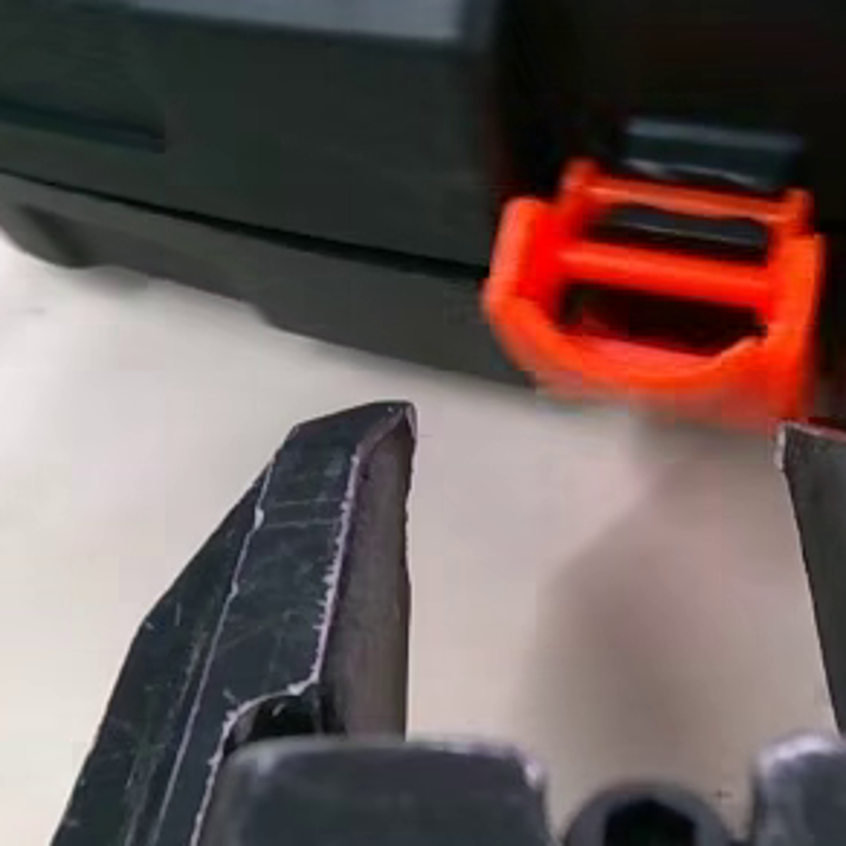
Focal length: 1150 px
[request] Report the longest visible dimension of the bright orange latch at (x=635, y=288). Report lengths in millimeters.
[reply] Approx. 27 mm.
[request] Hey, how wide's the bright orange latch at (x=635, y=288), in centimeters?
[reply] Approx. 1.9 cm.
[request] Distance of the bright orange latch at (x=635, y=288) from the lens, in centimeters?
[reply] Approx. 10.1 cm.
